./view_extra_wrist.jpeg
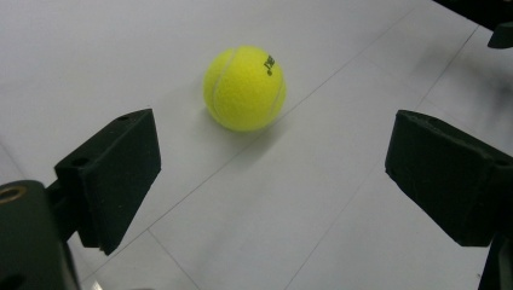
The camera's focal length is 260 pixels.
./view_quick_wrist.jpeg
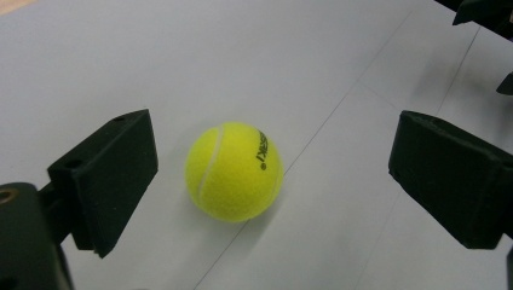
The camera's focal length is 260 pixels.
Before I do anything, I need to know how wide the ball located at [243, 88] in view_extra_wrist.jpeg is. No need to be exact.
6 cm
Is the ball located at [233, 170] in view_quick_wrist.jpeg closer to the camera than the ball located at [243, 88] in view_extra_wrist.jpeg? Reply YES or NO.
YES
